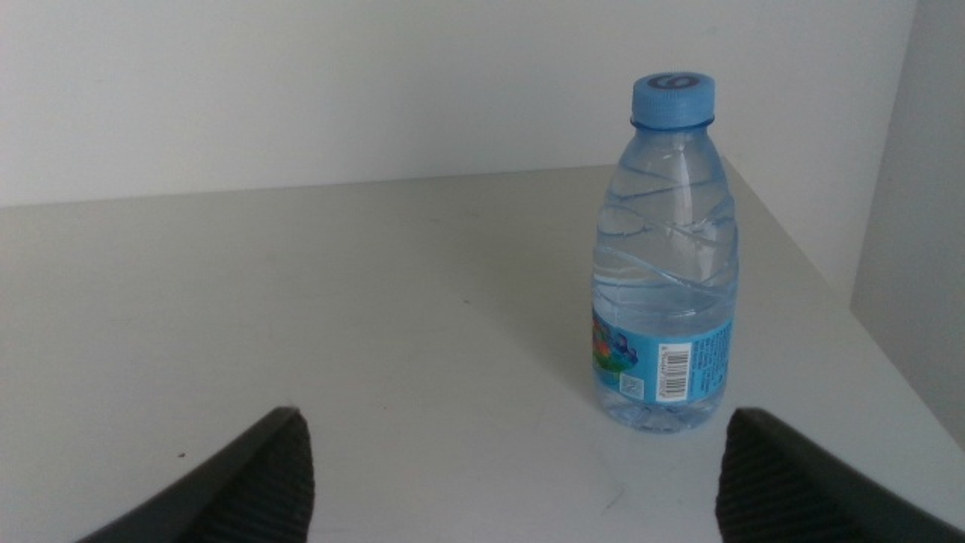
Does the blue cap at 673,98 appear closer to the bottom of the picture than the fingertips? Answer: No.
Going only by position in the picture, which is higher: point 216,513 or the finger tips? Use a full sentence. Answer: The finger tips are higher in the picture.
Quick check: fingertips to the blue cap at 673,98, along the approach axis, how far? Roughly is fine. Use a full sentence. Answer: The blue cap at 673,98 lies ahead of the gripper tips, along the gripper axis, by 17 cm.
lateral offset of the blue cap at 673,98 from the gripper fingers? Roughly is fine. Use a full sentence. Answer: Measured sideways from the fingers, the position of the blue cap at 673,98 is 7 cm right.
